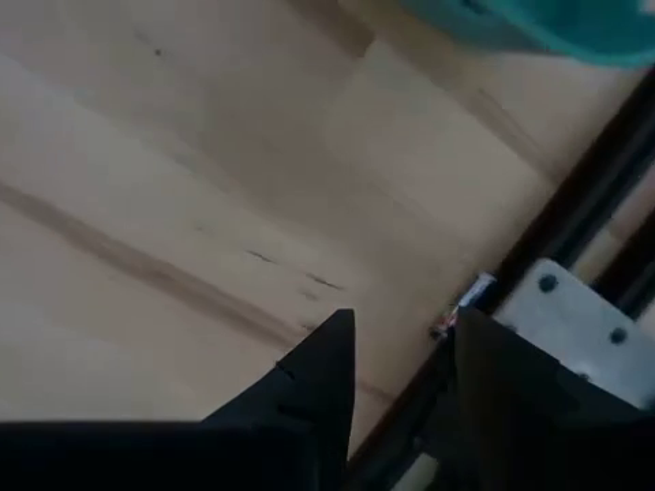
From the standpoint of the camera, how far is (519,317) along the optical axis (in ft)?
0.67

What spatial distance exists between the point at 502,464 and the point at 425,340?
0.513 ft

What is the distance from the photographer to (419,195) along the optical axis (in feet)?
0.68

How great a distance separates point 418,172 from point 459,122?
0.03 meters

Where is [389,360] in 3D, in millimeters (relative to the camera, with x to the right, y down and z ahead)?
(33, 60, 229)

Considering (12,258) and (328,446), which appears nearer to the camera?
(328,446)

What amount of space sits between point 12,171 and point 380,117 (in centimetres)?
15.2

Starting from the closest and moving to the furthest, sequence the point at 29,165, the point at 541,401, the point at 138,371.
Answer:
1. the point at 541,401
2. the point at 29,165
3. the point at 138,371

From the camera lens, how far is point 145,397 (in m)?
0.22

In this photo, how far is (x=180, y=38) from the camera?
0.18m

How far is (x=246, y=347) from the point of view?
0.22m

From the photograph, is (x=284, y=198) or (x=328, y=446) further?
(x=284, y=198)

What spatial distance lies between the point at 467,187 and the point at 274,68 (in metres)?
0.10

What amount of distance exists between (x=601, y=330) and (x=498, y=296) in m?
0.06

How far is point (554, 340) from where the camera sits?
0.21 m

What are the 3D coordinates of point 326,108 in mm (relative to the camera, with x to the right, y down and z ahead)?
(0, -59, 191)

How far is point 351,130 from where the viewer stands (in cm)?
19.5

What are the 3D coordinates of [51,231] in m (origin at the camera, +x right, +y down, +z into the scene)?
(-0.116, -0.006, 0.193)

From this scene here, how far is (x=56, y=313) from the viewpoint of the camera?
20.3cm

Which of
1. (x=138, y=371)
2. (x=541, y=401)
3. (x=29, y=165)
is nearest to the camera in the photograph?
(x=541, y=401)

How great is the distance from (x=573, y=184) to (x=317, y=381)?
19.2 cm

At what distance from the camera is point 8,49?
0.567ft

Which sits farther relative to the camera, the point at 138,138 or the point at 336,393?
the point at 138,138
